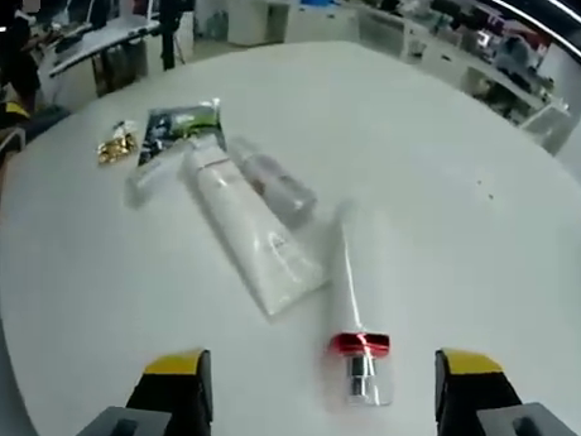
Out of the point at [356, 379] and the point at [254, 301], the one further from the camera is the point at [254, 301].
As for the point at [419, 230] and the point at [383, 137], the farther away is the point at [383, 137].
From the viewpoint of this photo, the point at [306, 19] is 2175 mm away.
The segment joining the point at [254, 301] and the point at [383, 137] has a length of 319 mm.
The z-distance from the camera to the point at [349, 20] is 1855 mm.
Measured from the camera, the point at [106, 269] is 205 mm away.
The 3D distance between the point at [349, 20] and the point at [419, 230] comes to 2398 mm.
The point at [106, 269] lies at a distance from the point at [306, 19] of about 2866 mm.
